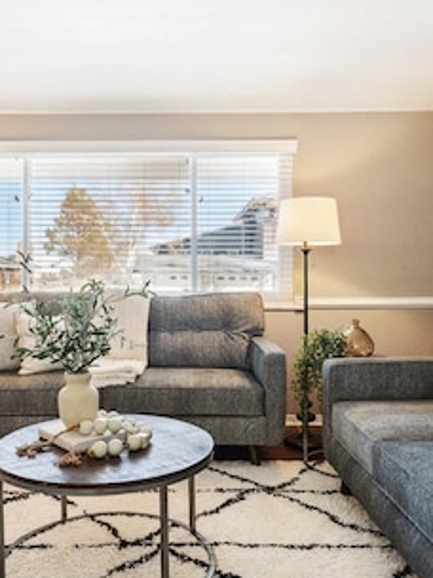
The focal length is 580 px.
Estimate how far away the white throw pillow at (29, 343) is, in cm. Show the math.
Endpoints: (22, 311), (26, 375)
Actual span ≈ 37.2 cm
Apparent span = √((26 − 22)² + (375 − 311)²) = 64 px
Depth = focal length × actual span ÷ apparent span = 580 × 37.2 ÷ 64 = 337.1 cm
